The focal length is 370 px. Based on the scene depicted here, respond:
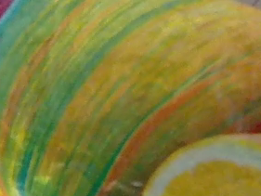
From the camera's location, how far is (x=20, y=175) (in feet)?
0.200

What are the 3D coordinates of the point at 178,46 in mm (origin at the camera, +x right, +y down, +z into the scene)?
(6, -7, 49)

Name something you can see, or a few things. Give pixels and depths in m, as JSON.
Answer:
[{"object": "packet", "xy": [150, 105], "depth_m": 0.050}]

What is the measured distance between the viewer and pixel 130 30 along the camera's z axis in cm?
5.1

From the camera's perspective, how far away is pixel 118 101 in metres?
0.051

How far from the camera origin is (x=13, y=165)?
6.1 centimetres

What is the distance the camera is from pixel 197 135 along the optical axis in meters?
0.049

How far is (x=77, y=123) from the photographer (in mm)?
54

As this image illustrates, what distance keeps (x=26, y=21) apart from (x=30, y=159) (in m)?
0.022

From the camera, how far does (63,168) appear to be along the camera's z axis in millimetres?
57

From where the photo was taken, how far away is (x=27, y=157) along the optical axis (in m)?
0.059

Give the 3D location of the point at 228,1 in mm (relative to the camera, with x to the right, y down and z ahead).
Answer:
(14, -14, 52)

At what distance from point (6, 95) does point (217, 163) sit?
3.3 centimetres

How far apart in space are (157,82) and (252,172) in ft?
0.057

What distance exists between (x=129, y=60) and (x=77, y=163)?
18mm
